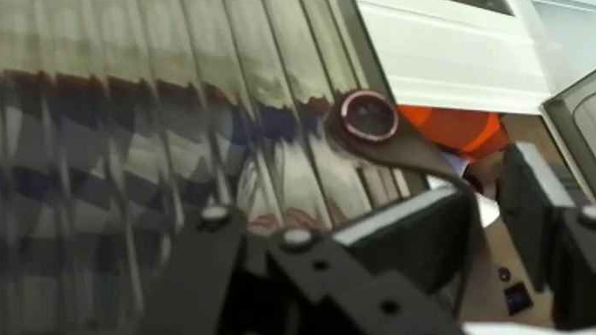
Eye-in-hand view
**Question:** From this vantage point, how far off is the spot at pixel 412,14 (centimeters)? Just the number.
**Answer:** 32.2

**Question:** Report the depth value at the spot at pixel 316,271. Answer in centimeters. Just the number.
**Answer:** 11.0

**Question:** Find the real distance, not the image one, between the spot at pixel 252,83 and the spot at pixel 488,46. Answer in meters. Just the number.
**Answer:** 0.167

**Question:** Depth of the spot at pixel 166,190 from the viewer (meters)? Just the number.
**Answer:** 0.202

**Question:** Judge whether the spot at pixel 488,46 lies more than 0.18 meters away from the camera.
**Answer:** Yes

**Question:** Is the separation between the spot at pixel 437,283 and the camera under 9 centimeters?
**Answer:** No

